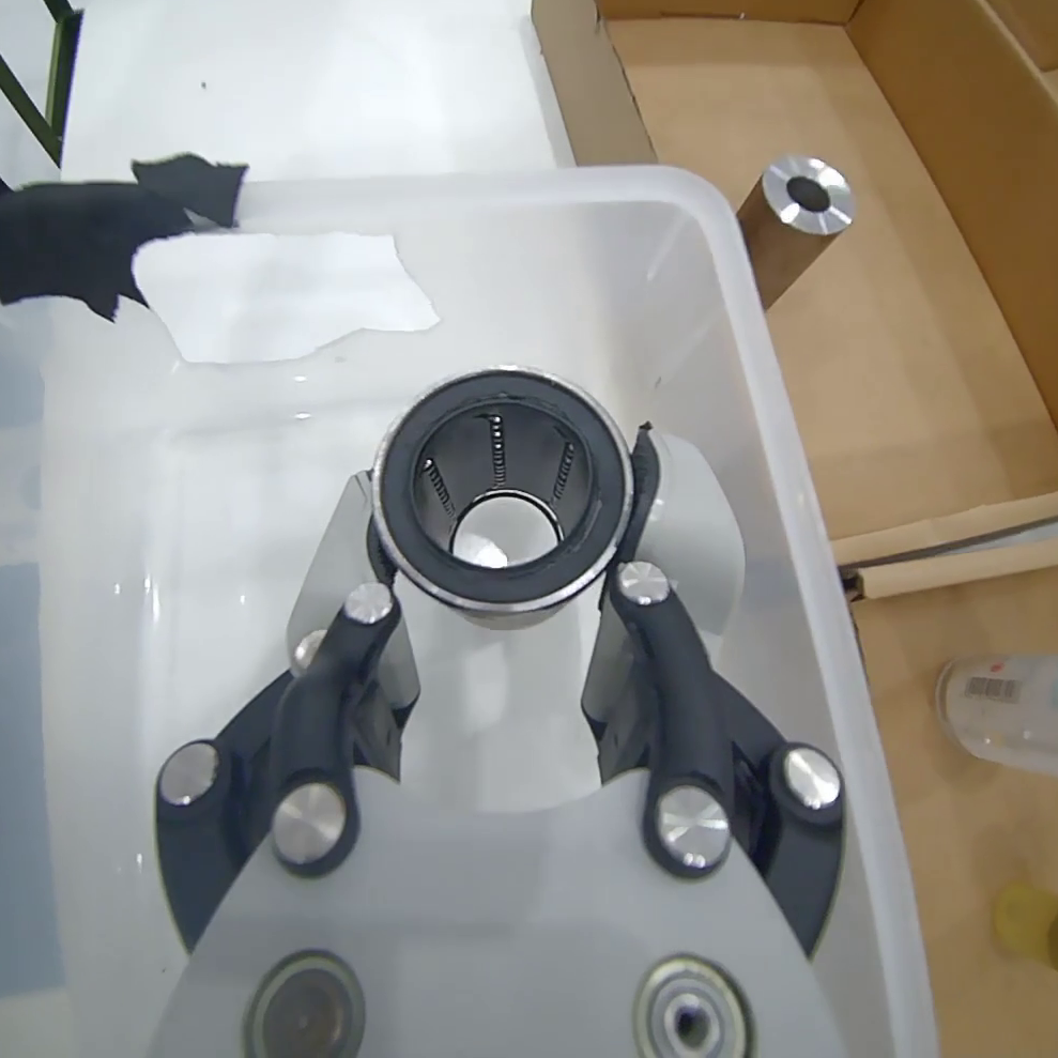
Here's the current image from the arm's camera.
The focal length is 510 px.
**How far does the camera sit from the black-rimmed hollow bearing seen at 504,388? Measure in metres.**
roughly 0.111 metres

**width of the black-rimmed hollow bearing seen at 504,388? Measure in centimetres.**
roughly 5.1 centimetres

